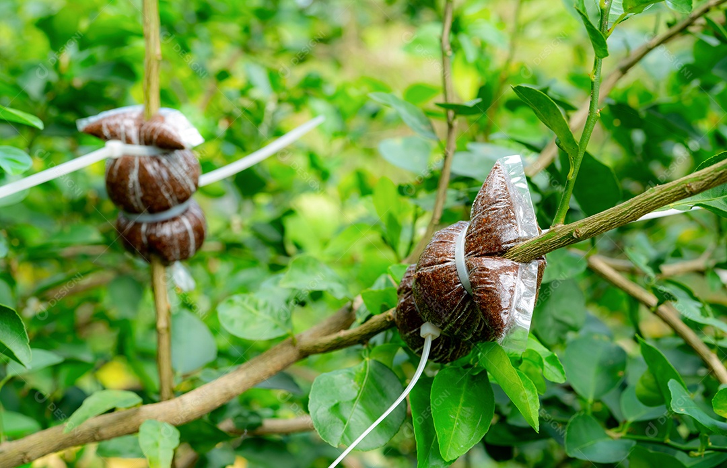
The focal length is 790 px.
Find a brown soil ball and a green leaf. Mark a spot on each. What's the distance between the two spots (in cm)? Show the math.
Brown soil ball: pixel (416, 322), depth ≈ 42.6 cm
Green leaf: pixel (356, 404), depth ≈ 44.3 cm
Offset across the image ≈ 5.7 cm
Depth offset = 44.3 − 42.6 = 1.7 cm
Straight-line distance = √(offset across the image² + depth offset²) = √(5.7² + 1.7²) = 5.9 cm
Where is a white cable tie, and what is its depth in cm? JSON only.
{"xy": [157, 215], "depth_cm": 52.5}
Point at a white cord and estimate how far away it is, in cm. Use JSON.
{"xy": [259, 153], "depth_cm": 56.9}
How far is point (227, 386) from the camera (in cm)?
49.1
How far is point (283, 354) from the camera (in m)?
0.50
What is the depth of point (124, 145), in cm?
50.5
